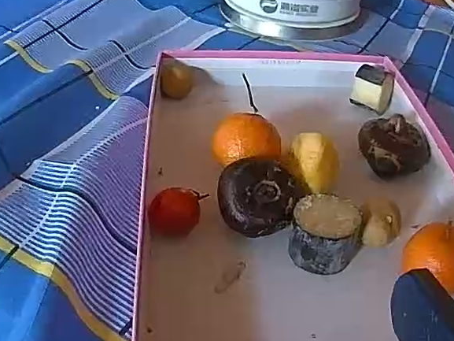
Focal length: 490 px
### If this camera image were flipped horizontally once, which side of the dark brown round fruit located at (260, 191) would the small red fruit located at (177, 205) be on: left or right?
right

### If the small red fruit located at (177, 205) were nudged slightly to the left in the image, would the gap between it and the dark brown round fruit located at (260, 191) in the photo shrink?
no

